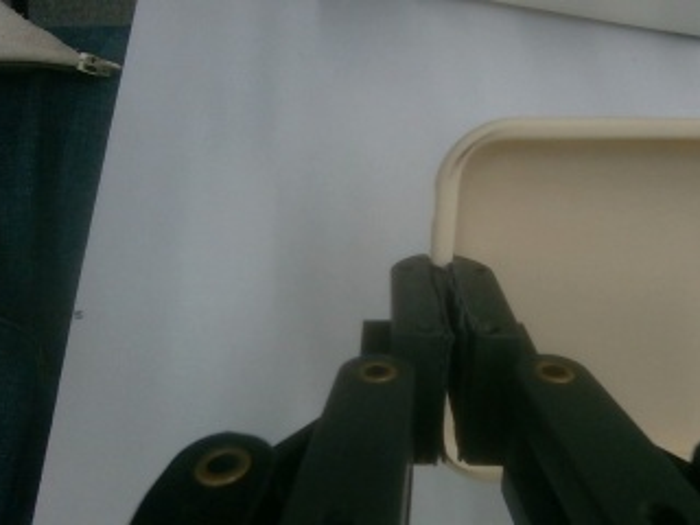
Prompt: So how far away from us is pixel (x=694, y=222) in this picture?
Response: 111 millimeters.

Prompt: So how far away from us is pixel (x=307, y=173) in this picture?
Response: 206 millimeters.

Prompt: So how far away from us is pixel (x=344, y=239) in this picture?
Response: 198 millimeters.

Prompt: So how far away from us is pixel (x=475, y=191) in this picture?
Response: 127 millimeters.

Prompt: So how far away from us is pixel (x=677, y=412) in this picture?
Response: 122 millimeters.

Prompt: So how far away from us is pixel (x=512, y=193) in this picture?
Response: 123 millimeters.

